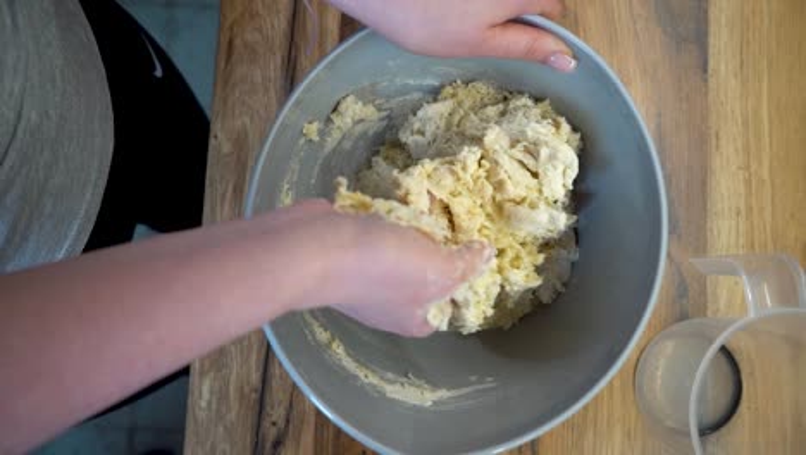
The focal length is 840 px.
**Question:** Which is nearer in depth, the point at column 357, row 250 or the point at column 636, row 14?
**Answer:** The point at column 357, row 250

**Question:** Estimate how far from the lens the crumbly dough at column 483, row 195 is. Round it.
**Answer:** 53 centimeters

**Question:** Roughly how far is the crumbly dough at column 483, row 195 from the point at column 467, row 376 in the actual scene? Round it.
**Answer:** 12 centimeters

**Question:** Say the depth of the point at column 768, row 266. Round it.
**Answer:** 56 centimeters

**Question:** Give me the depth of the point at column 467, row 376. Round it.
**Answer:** 55 centimeters

